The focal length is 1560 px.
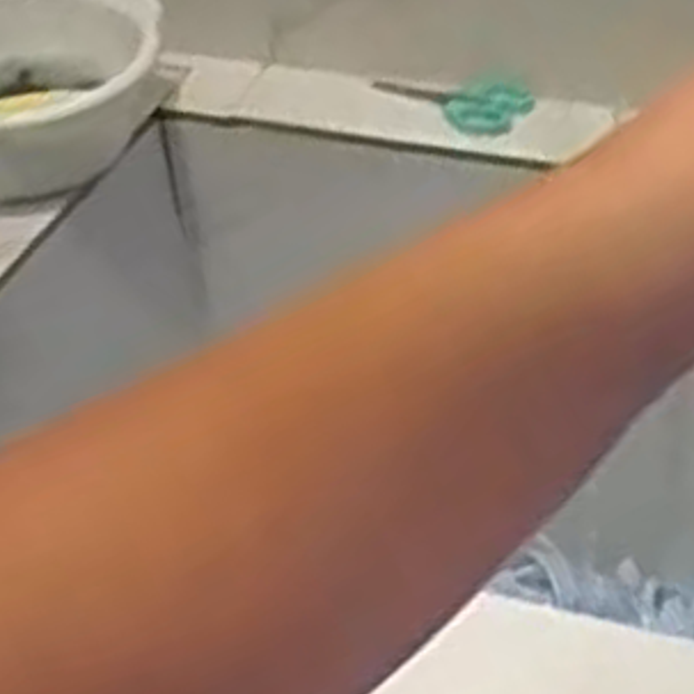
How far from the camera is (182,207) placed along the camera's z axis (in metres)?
1.146

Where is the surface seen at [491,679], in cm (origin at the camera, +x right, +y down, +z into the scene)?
(6.7, 15.3, 71.3)

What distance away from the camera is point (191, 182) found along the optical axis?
1.186m

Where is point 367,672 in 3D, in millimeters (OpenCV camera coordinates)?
(5, 76, 360)

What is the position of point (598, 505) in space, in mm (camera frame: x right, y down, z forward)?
(197, 124, 1224)

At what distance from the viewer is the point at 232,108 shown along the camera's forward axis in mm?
1204

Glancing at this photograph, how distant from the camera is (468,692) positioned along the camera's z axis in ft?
2.327

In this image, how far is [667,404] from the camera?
1165 millimetres

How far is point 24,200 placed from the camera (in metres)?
1.091

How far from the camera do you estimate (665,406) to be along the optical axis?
1166 millimetres

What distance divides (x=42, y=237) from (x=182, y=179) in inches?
5.32

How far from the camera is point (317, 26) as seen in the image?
4.307ft

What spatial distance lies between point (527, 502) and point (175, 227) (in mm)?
825

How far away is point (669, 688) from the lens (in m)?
0.704
